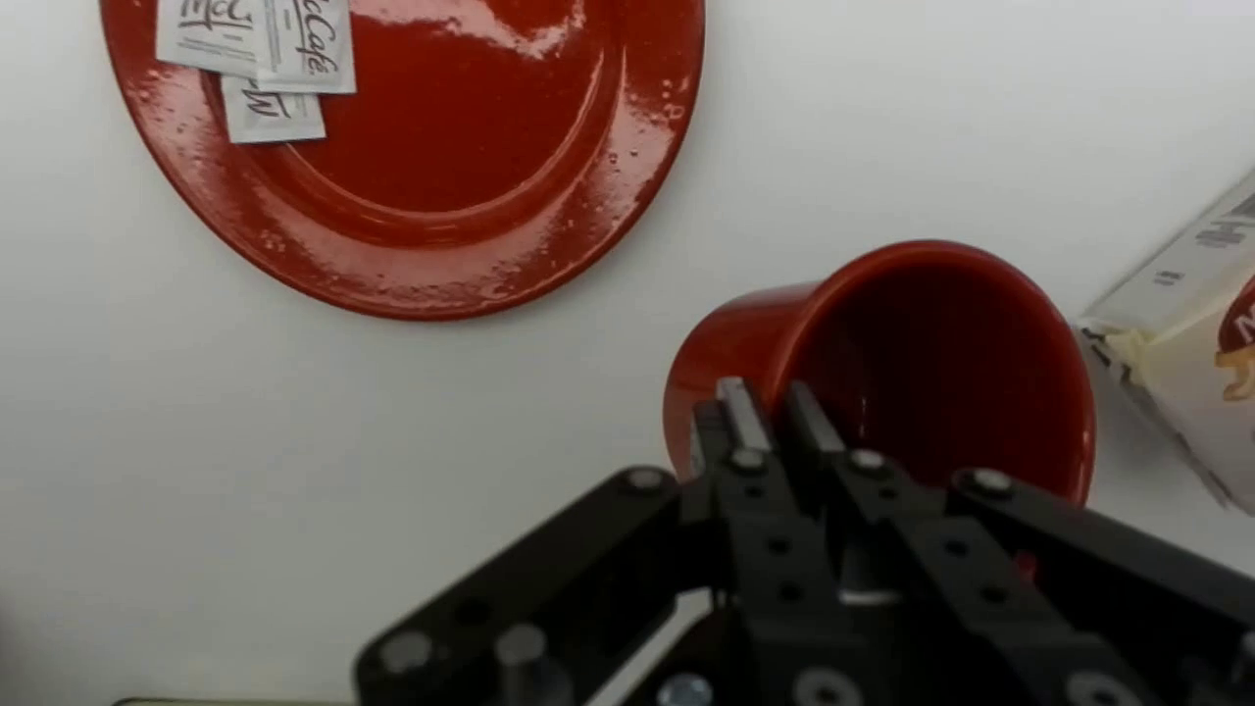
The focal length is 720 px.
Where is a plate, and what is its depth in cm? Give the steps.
Location: (472, 265)
Opposite edges: (155, 159), (673, 159)
Apparent size = 673 - 155 = 518 px
True size ≈ 24.4 cm
Depth = focal length × true size / apparent size = 720 × 24.4 / 518 = 33.9 cm
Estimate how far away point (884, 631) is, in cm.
9.2
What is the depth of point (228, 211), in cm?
35.0
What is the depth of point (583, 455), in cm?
41.0
